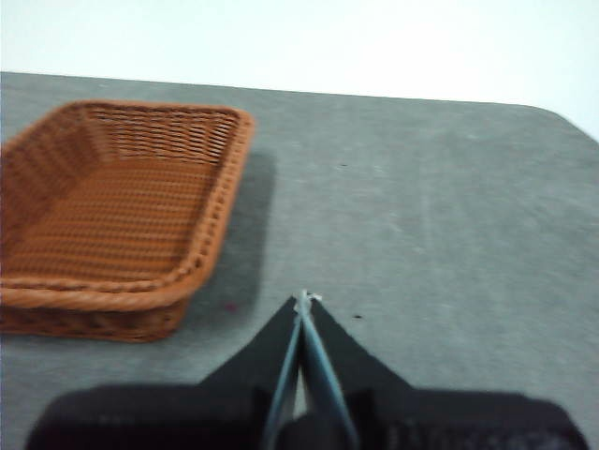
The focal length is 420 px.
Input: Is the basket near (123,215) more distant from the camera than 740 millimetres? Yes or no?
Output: No.
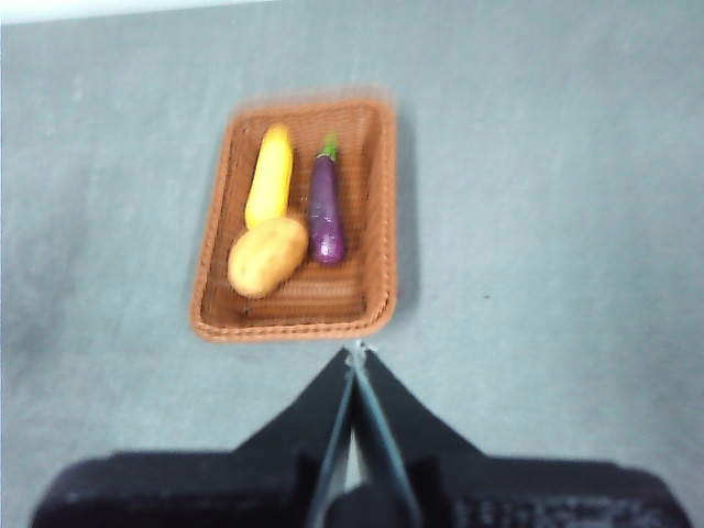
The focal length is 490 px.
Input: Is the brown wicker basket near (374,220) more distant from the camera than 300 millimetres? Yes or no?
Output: Yes.
